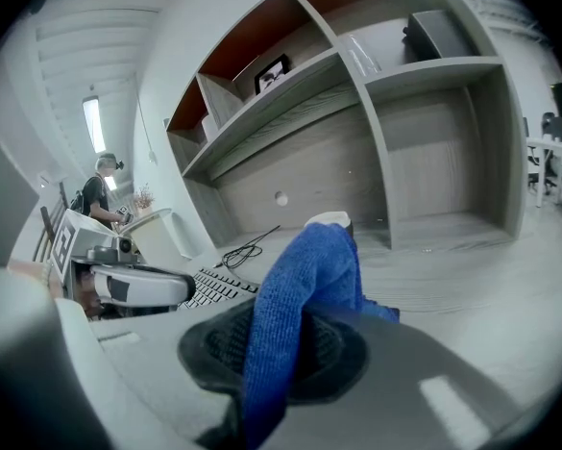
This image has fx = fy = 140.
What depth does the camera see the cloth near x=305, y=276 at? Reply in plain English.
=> The camera is separated from the cloth near x=305, y=276 by 8.2 cm.
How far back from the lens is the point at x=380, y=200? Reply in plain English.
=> The point at x=380, y=200 has a depth from the camera of 31.1 cm.
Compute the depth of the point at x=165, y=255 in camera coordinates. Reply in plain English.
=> Measured from the camera, the point at x=165, y=255 is 99.6 cm away.
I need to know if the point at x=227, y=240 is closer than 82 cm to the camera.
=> yes
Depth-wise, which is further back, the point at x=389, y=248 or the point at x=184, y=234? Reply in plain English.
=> Ranking the point at x=389, y=248 and the point at x=184, y=234 by depth, the farther comes out as the point at x=184, y=234.
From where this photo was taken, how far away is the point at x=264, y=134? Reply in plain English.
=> Relative to the camera, the point at x=264, y=134 sits at a depth of 37.2 cm.
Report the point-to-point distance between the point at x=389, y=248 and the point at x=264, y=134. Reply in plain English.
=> distance from the point at x=389, y=248 to the point at x=264, y=134 is roughly 41.6 cm
